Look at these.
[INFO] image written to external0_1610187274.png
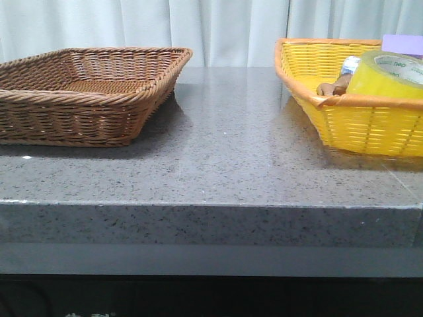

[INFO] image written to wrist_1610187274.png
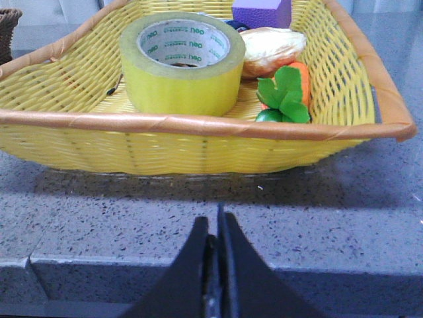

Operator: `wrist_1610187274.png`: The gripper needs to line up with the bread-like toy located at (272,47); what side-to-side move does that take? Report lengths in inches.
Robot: right: 2.3 in
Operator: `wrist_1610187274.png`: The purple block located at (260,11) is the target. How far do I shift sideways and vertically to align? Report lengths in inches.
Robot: right: 2.3 in and up: 3.5 in
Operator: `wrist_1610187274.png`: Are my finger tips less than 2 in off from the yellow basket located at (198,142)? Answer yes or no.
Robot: no
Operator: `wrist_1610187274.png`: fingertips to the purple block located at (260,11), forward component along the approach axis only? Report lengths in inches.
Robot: about 13.3 in
